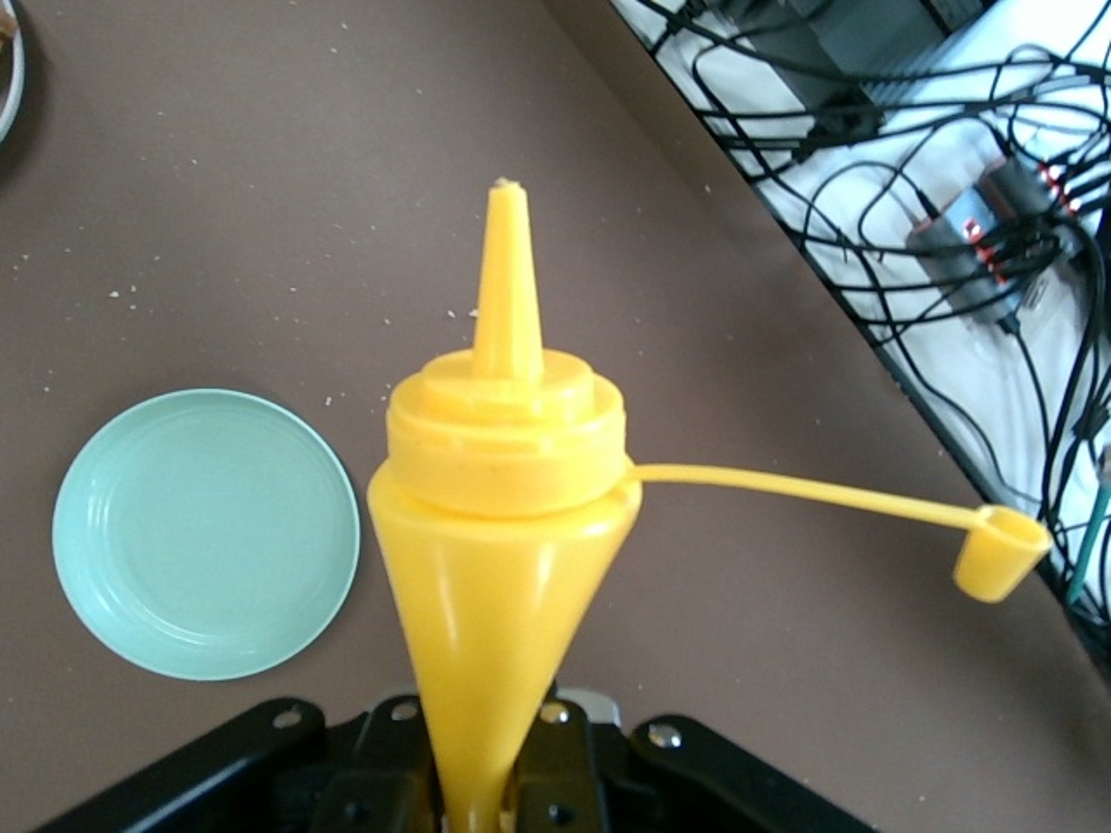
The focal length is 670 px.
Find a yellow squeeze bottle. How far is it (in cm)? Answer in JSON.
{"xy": [504, 495], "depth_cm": 10.1}
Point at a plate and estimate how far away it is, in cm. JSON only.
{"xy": [205, 516], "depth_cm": 46.8}
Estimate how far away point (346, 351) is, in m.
0.480
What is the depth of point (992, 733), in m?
0.552
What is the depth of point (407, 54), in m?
0.477
